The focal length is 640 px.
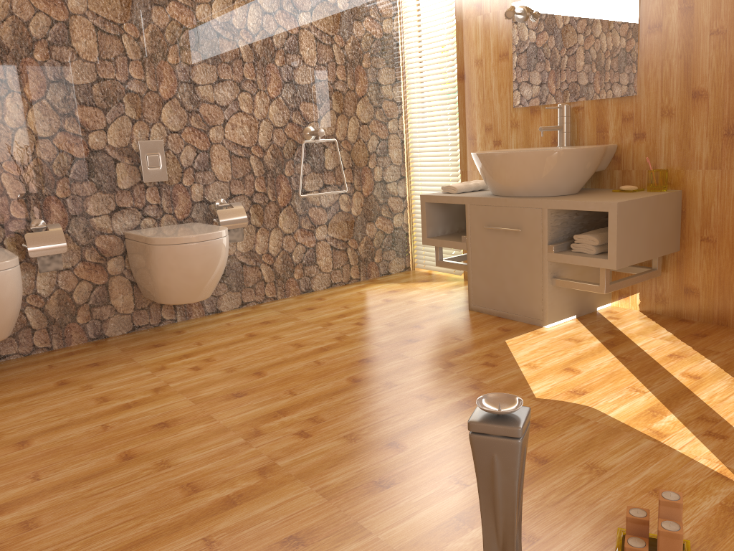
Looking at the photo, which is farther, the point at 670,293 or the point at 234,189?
the point at 234,189

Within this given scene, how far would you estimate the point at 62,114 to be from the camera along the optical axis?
285 centimetres

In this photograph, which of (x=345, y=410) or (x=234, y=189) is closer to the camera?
(x=345, y=410)

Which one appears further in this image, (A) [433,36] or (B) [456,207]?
(A) [433,36]

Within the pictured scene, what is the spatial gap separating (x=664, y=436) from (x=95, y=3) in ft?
9.42

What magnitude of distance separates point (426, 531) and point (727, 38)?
7.39 feet

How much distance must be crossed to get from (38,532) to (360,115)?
114 inches

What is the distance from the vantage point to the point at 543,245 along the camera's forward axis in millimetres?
2765

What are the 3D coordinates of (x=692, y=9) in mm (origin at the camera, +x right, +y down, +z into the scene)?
(1324, -1079, 2582)

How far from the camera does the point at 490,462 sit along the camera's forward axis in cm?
91

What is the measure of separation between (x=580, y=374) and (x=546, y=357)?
8.2 inches

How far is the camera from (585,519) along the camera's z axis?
1.43 m

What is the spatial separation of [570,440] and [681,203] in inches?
57.5

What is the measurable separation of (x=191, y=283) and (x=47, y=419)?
2.88 ft

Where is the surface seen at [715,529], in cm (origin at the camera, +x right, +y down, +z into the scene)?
(75, 55, 136)

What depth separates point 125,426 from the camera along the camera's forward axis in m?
2.08

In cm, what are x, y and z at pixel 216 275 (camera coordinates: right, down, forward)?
(-70, 0, 294)

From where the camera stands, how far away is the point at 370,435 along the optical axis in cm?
190

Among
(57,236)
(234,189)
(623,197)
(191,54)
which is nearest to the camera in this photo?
(623,197)

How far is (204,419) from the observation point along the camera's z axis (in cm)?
210

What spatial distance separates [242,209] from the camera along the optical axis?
330 cm

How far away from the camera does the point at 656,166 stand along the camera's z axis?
9.24 ft

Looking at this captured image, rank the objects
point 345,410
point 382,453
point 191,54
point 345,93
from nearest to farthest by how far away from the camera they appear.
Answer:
point 382,453
point 345,410
point 191,54
point 345,93
